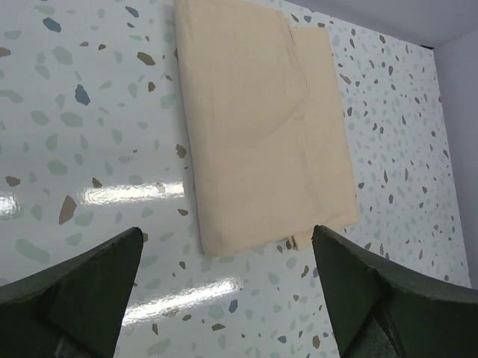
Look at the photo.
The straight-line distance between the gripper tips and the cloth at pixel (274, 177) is 9in.
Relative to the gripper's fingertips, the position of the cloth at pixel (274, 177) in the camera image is higher.
